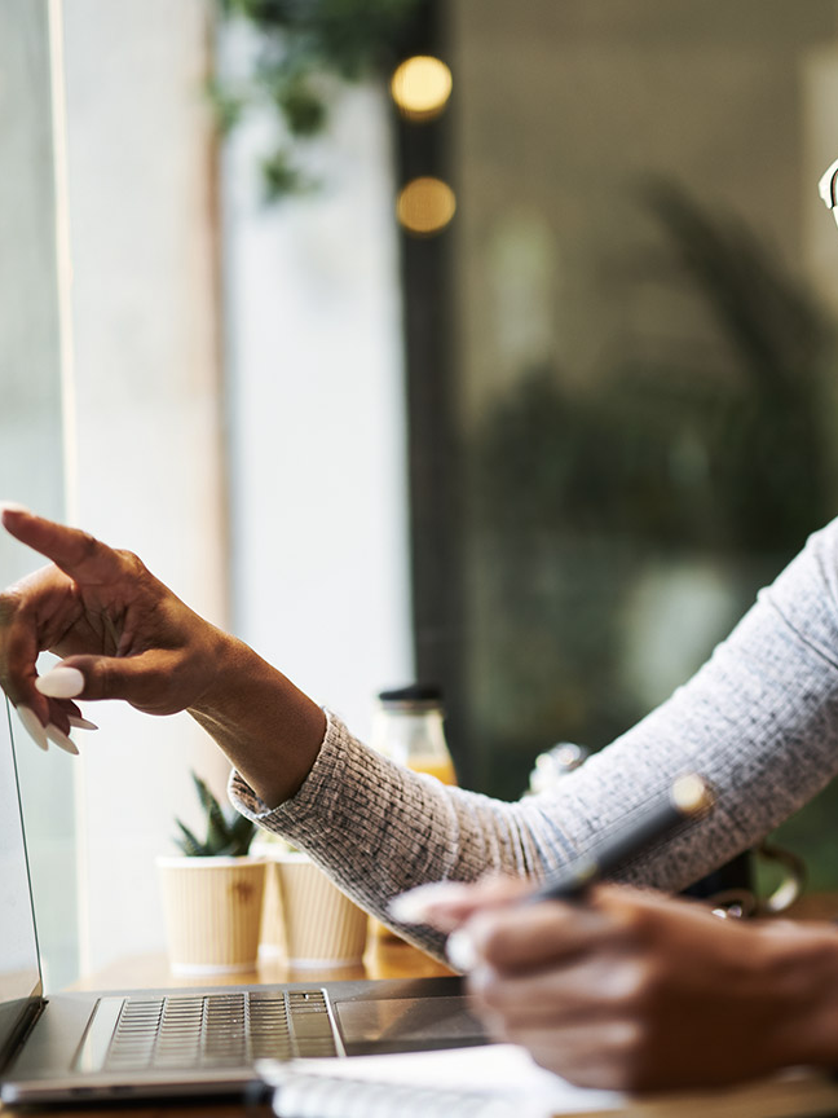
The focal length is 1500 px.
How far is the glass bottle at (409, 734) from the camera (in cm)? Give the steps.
Opposite edges: (419, 683), (419, 773)
Actual span ≈ 8.4 cm
Span in pixels = 773 − 683 = 90 px
Distance from the camera = focal length × actual span ÷ span in pixels = 1500 × 8.4 ÷ 90 = 140.0 cm
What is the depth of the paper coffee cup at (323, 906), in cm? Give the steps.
Opposite edges: (303, 854), (303, 968)
Actual span ≈ 9.5 cm
Span in pixels = 968 − 854 = 114 px
Distance from the camera = focal length × actual span ÷ span in pixels = 1500 × 9.5 ÷ 114 = 125.0 cm
